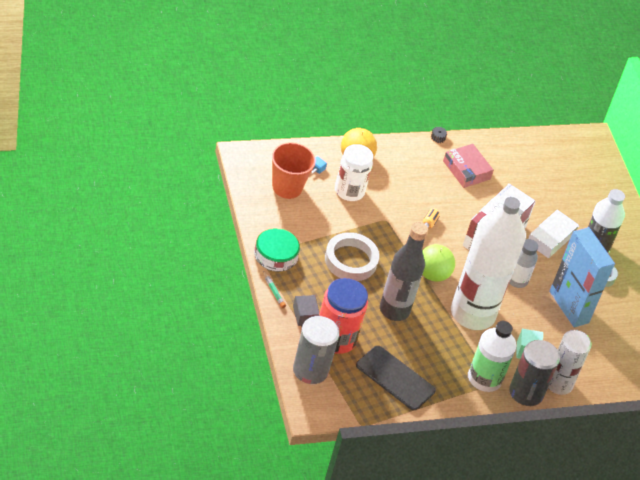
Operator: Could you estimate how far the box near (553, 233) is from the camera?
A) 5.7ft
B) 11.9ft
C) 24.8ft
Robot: B)
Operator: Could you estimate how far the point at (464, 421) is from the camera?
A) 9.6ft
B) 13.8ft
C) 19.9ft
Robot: A)
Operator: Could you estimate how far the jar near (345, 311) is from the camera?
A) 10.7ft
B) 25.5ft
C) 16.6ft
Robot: A)
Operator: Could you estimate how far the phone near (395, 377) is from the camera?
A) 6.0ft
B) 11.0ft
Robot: B)
